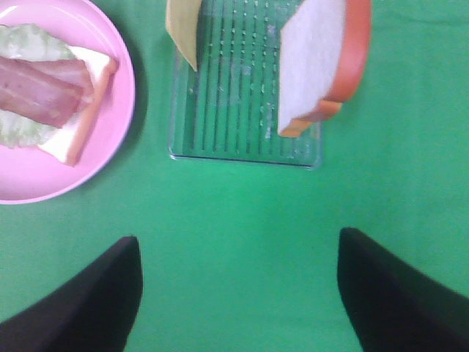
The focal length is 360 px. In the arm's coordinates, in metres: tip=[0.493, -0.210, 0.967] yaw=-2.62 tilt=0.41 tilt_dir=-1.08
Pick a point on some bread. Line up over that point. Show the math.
Bread: pixel (325, 38)
Where the gripper would land: (225, 205)
Offset right in the image ≈ 0.069 m
Offset up in the image ≈ 0.125 m
Image right, in the arm's axes = (cos(yaw), sin(yaw)) = (cos(-2.62), sin(-2.62)) = (-0.867, -0.498)
Image up, in the arm's axes = (-sin(yaw), cos(yaw)) = (0.498, -0.867)
Move = offset right × image right + offset up × image up = 0.069 × (-0.867, -0.498) + 0.125 × (0.498, -0.867) = (0.002, -0.143) m
New position = tip + move = (0.493, -0.210) + (0.002, -0.143) = (0.495, -0.353) m
Distance to move = √(0.002² + (-0.143)²) = 0.143 m
Lined up already (within 0.02 m)? 0.143 ≥ 0.02, so no
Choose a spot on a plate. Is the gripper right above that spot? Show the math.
Plate: pixel (33, 176)
Where the gripper would land: (225, 205)
Offset right in the image ≈ -0.177 m
Offset up in the image ≈ 0.027 m
Image right, in the arm's axes = (cos(yaw), sin(yaw)) = (cos(-2.62), sin(-2.62)) = (-0.867, -0.498)
Image up, in the arm's axes = (-sin(yaw), cos(yaw)) = (0.498, -0.867)
Move = offset right × image right + offset up × image up = -0.177 × (-0.867, -0.498) + 0.027 × (0.498, -0.867) = (0.167, 0.065) m
New position = tip + move = (0.493, -0.210) + (0.167, 0.065) = (0.660, -0.145) m
Distance to move = √(0.167² + 0.065²) = 0.179 m
Lined up (within 0.02 m)? 0.179 ≥ 0.02, so no
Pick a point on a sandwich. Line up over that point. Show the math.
Sandwich: pixel (54, 82)
Where the gripper would land: (225, 205)
Offset right in the image ≈ -0.153 m
Offset up in the image ≈ 0.111 m
Image right, in the arm's axes = (cos(yaw), sin(yaw)) = (cos(-2.62), sin(-2.62)) = (-0.867, -0.498)
Image up, in the arm's axes = (-sin(yaw), cos(yaw)) = (0.498, -0.867)
Move = offset right × image right + offset up × image up = -0.153 × (-0.867, -0.498) + 0.111 × (0.498, -0.867) = (0.188, -0.020) m
New position = tip + move = (0.493, -0.210) + (0.188, -0.020) = (0.681, -0.230) m
Distance to move = √(0.188² + (-0.020)²) = 0.189 m
Lined up already (within 0.02 m)? 0.189 ≥ 0.02, so no
